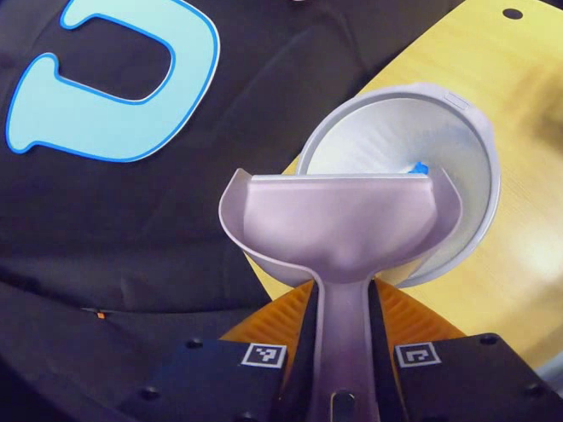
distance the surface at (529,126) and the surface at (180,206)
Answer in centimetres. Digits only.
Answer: 73.5
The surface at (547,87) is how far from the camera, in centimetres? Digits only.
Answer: 26.2
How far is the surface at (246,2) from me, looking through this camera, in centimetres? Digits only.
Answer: 30.9
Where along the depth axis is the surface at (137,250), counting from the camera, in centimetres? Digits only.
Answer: 61.7
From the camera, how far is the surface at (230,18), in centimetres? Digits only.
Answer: 32.5
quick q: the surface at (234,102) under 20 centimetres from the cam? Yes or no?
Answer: no
